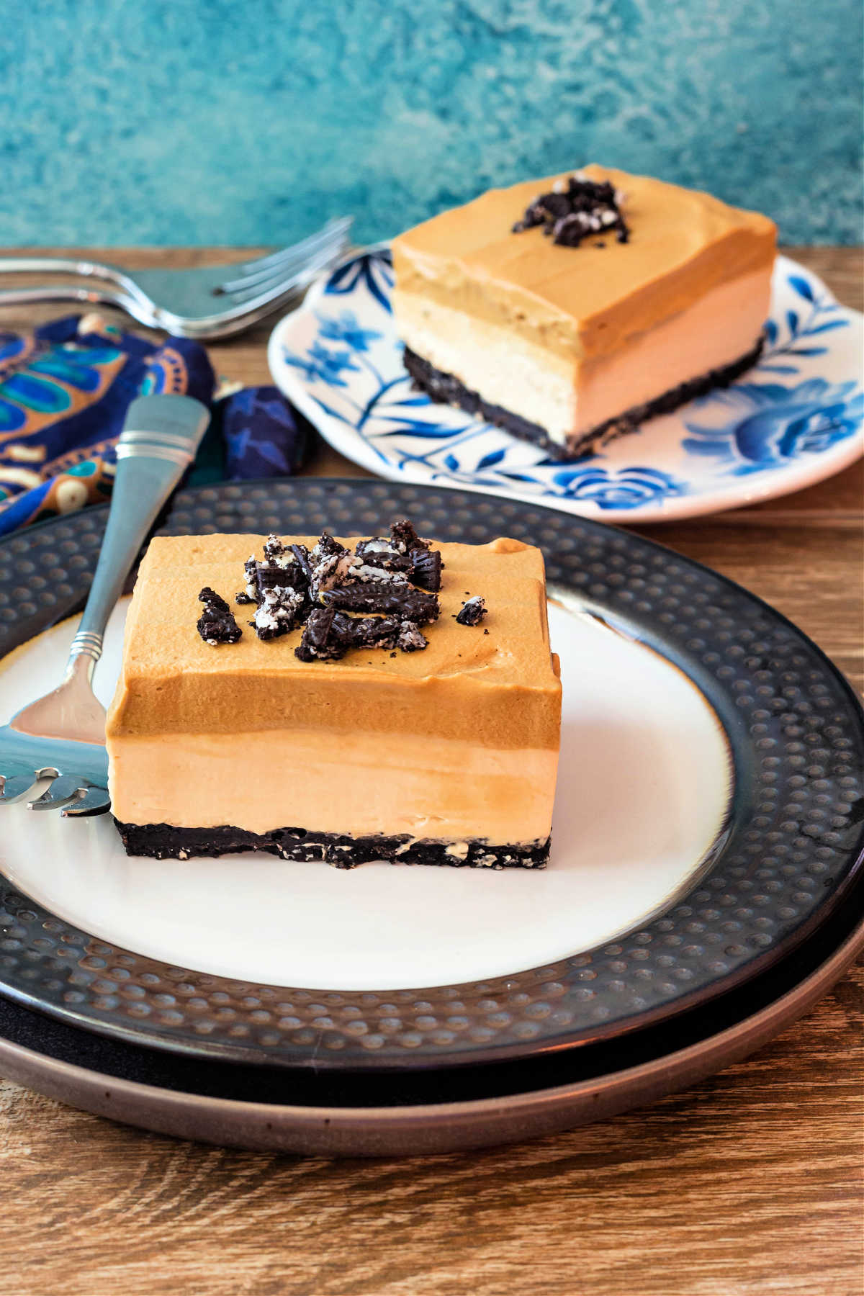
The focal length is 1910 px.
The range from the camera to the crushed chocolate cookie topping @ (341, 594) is 0.305 metres.
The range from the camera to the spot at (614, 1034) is 0.261 metres.
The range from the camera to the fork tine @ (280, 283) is 0.513 metres.
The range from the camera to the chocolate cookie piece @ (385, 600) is 0.304 metres.
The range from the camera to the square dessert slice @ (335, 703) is 0.296 metres.
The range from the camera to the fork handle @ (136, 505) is 0.369 metres.
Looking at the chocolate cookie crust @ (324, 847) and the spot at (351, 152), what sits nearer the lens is the chocolate cookie crust @ (324, 847).
